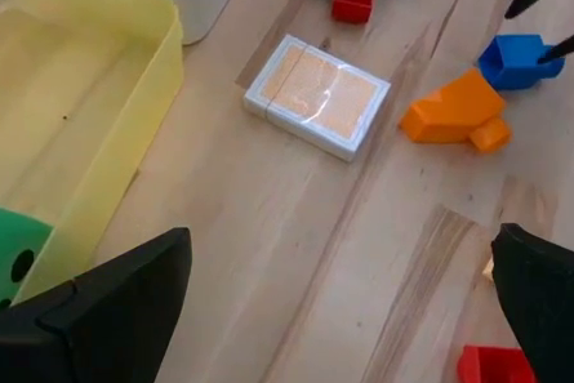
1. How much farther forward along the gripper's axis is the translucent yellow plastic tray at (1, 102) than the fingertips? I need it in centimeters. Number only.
20.9
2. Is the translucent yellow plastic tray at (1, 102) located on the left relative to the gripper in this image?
yes
